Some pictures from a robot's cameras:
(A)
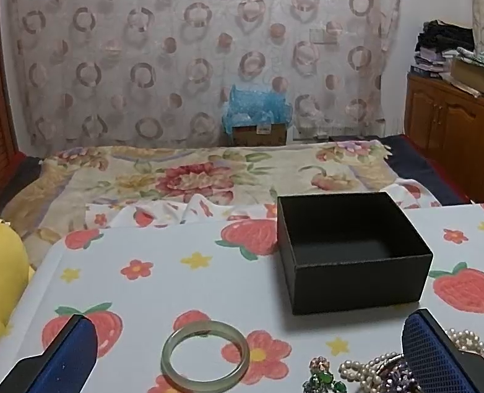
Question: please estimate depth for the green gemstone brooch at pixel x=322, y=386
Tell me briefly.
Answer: That's 0.8 feet.

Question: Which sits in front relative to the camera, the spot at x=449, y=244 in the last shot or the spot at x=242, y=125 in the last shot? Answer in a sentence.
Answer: The closer one is the spot at x=449, y=244 in the last shot.

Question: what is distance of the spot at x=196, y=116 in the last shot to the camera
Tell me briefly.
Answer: Approximately 7.2 feet.

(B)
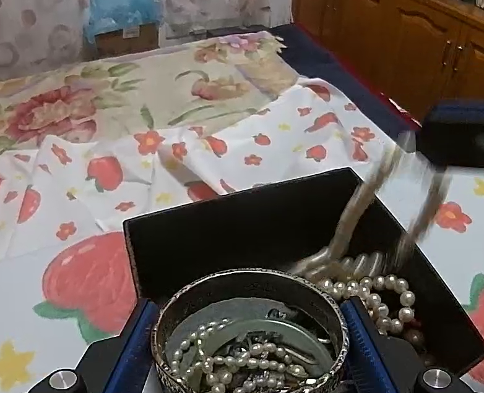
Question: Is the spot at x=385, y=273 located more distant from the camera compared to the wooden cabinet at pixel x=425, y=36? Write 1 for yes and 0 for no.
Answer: 0

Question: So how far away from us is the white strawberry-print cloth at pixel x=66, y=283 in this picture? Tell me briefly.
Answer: Roughly 0.7 feet from the viewpoint.

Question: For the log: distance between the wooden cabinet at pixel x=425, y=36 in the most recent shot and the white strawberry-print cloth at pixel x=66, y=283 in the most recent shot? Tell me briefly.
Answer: Somewhere around 5.0 feet.

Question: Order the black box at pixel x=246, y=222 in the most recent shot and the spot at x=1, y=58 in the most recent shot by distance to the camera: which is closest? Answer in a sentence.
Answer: The black box at pixel x=246, y=222 in the most recent shot is closest.

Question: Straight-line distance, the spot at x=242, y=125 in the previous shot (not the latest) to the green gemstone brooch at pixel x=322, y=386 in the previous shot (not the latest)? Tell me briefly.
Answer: The distance is about 6.1 feet.

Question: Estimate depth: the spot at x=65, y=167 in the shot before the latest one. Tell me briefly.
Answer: That's 4.2 feet.

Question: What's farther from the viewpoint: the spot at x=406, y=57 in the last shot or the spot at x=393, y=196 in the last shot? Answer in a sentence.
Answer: That would be the spot at x=406, y=57 in the last shot.

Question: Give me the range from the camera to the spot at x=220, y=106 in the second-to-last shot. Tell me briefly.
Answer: Estimated at 7.2 feet.

